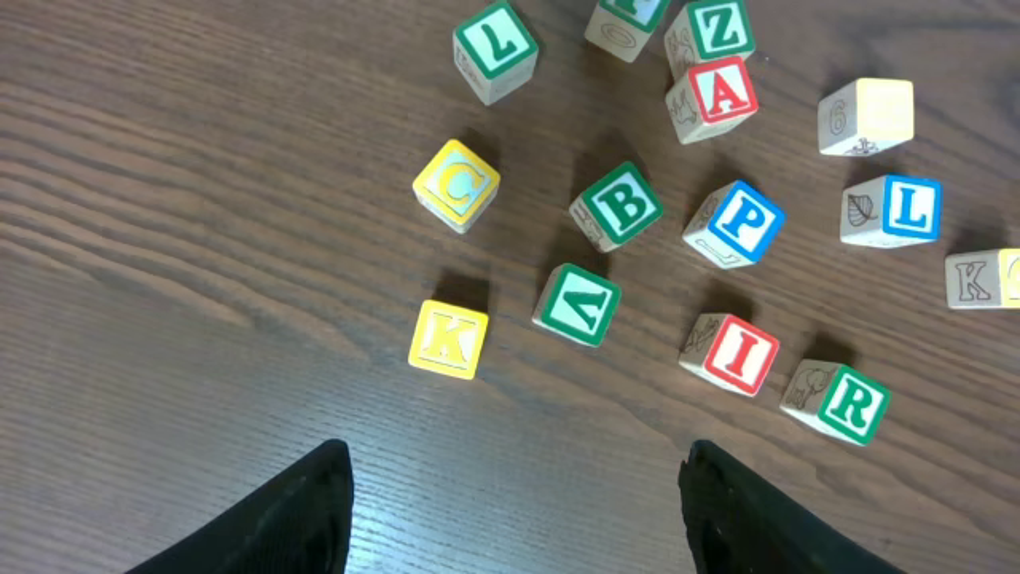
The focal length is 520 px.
From this photo, how wide is the yellow cube near (451, 327), in centimetres? Answer: 2.9
How wide is the red-faced cube near (727, 356) where the fingers would close on it, in centimetres? Answer: 3.9
What width must the gripper clear to close on the green-faced cube near (579, 302), in centimetres? Answer: 3.3
